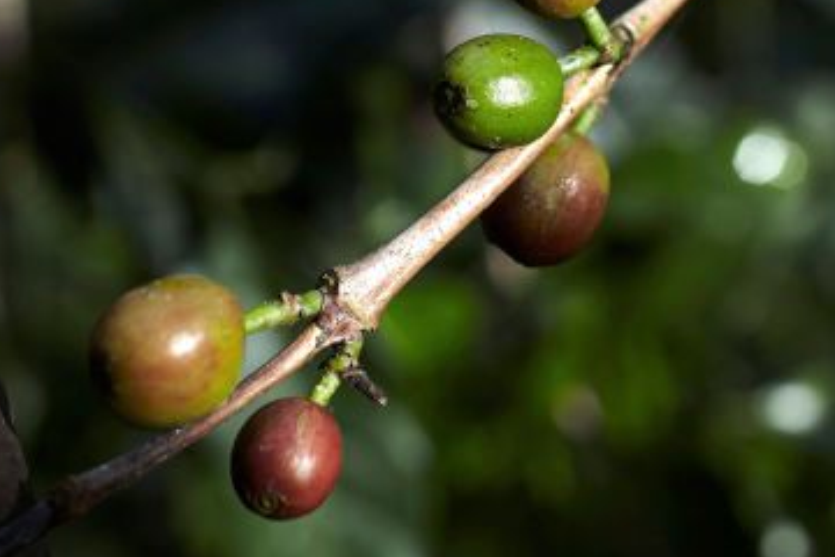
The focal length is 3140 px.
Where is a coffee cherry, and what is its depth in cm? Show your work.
Pixel: (168, 351)
Edges: (105, 400), (235, 298)
Span in the image = sqrt((235 - 105)^2 + (400 - 298)^2) = 165 px
Real span: about 1.4 cm
Distance from the camera = focal length * real span / span in the image = 3140 * 1.4 / 165 = 26.6 cm
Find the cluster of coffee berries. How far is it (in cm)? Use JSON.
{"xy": [529, 73], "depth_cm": 27.4}
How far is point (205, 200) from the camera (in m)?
0.447
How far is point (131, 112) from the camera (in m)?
0.453
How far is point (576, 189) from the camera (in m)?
0.278
